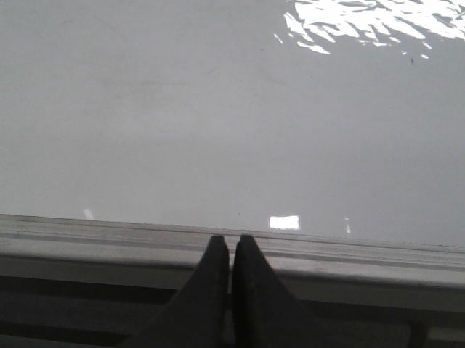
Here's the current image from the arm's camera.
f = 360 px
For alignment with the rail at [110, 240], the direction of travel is left.
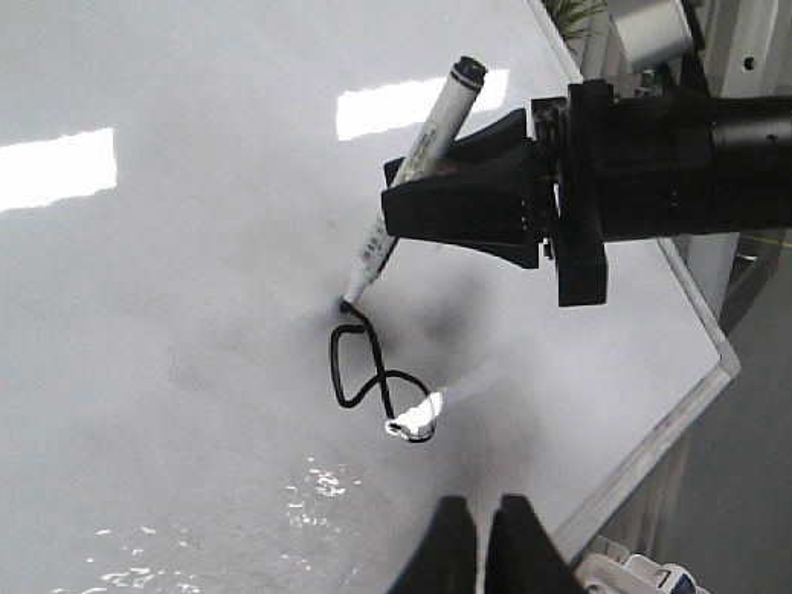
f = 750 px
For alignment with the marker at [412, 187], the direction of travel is left.
